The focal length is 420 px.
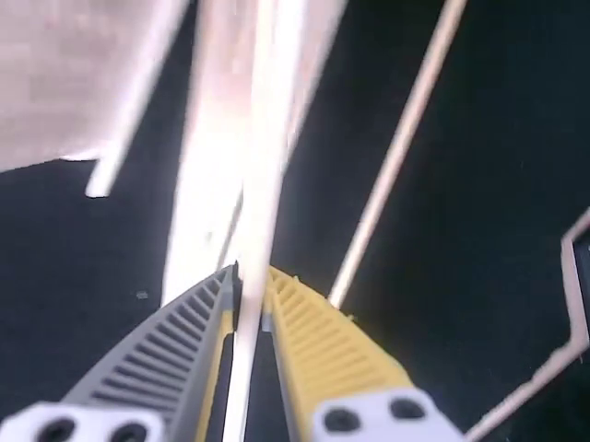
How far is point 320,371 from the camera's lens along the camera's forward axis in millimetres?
89

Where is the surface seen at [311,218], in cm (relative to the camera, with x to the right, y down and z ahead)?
(1.4, 0.2, 21.2)

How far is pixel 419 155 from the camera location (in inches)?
8.02

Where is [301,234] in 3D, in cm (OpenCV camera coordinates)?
(0.9, 1.0, 21.4)

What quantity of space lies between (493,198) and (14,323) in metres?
0.261

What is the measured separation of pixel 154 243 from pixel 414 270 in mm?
135

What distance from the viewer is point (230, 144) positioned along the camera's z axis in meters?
0.207

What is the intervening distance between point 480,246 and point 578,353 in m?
0.081

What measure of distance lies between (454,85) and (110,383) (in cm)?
18.6

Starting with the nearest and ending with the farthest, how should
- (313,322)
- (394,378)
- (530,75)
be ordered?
1. (394,378)
2. (313,322)
3. (530,75)

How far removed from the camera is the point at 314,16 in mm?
192

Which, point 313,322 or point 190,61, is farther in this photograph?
point 190,61

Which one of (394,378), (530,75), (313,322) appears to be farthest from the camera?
(530,75)

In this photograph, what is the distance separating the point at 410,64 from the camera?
195 millimetres

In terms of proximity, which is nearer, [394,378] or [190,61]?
[394,378]

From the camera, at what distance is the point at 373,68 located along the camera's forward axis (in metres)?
0.196

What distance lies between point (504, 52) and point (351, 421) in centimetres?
18.4

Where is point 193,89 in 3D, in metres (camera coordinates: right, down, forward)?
(-0.044, -0.061, 0.203)

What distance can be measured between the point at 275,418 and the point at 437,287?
11.4cm

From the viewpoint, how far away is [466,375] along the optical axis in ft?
0.736

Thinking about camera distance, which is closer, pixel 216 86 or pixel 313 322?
pixel 313 322

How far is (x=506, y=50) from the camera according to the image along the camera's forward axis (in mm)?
192

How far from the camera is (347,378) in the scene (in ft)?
0.281
